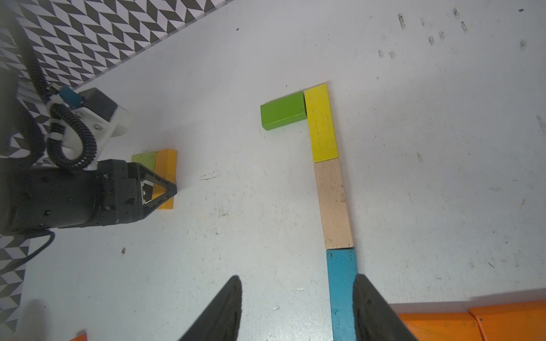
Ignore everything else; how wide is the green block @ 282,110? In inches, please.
About 1.3 in

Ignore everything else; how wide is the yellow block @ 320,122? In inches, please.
About 1.1 in

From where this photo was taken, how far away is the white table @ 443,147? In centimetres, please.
About 18.7 cm

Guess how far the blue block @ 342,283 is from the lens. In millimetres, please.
About 185 mm

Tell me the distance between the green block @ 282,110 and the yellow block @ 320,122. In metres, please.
About 0.051 m

